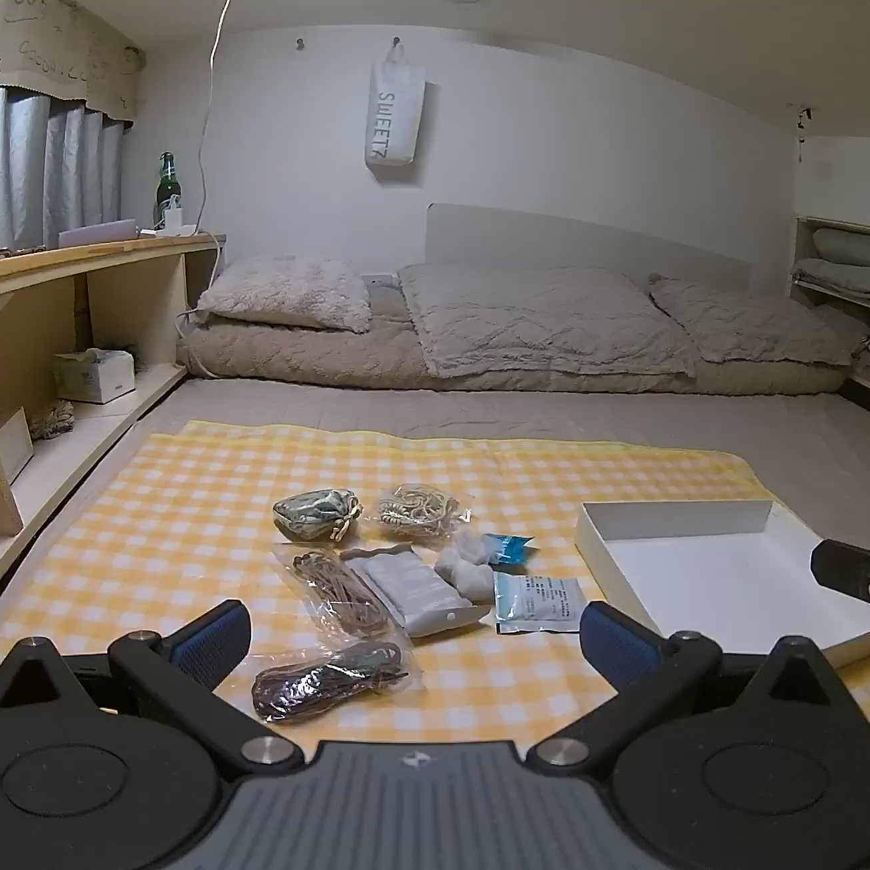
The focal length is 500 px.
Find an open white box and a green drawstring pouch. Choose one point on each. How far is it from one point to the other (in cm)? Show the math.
Open white box: at (712, 581), depth ≈ 48.1 cm
Green drawstring pouch: at (313, 514), depth ≈ 50.6 cm
Gap across the image ≈ 44.3 cm
Depth gap = 50.6 − 48.1 = 2.5 cm
Total distance = √(gap across the image² + depth gap²) = √(44.3² + 2.5²) = 44.4 cm
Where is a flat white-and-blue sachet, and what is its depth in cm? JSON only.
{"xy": [537, 603], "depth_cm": 43.2}
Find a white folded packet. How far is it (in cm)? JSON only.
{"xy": [417, 593], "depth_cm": 43.7}
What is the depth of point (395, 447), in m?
0.753
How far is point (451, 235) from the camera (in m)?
1.252
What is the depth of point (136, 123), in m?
0.961
